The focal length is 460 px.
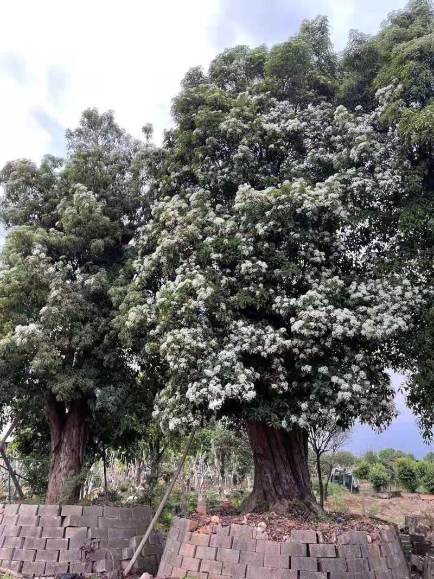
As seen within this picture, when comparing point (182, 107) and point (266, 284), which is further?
point (182, 107)

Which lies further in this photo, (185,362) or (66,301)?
(66,301)

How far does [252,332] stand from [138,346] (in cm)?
320

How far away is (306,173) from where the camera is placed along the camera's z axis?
1184 cm

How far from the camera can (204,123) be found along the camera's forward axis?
12.1m

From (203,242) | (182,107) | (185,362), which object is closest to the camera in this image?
(185,362)

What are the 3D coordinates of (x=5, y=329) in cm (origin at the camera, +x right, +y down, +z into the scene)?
(-521, 99, 1130)

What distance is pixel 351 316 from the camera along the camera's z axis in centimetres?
891

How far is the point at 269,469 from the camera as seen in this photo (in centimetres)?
1041

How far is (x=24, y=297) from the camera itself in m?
11.8

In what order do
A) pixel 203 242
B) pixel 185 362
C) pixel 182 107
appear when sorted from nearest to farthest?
pixel 185 362 → pixel 203 242 → pixel 182 107

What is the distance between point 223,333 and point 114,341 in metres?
3.75

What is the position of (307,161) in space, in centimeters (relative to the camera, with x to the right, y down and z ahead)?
(237, -335, 1202)

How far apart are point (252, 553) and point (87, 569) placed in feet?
13.9

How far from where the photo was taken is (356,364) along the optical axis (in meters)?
9.53

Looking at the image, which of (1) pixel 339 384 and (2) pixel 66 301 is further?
(2) pixel 66 301

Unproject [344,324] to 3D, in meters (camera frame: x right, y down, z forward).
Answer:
(2.50, 0.69, 9.02)

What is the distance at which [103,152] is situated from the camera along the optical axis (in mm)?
15562

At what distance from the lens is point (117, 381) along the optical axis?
488 inches

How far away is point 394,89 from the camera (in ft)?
35.6

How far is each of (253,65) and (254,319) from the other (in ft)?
29.2

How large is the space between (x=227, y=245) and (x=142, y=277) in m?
2.28

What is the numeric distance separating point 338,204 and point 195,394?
5.08 m
